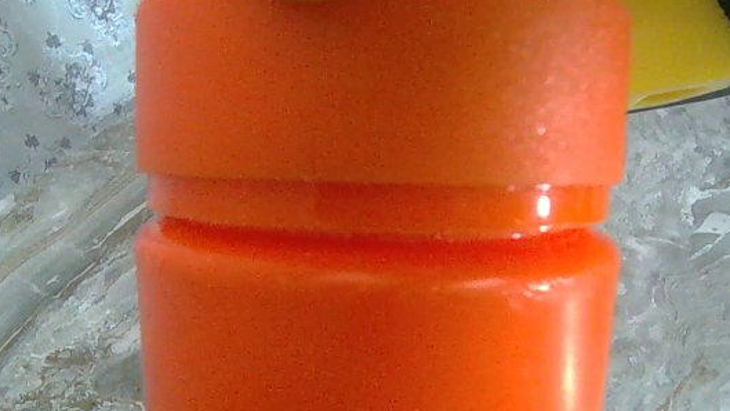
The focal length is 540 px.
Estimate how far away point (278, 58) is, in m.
0.044
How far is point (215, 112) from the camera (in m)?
0.047
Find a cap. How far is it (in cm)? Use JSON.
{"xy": [475, 80], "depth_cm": 4.3}
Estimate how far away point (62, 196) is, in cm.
44.2
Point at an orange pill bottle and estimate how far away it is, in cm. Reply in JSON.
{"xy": [382, 167], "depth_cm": 4.4}
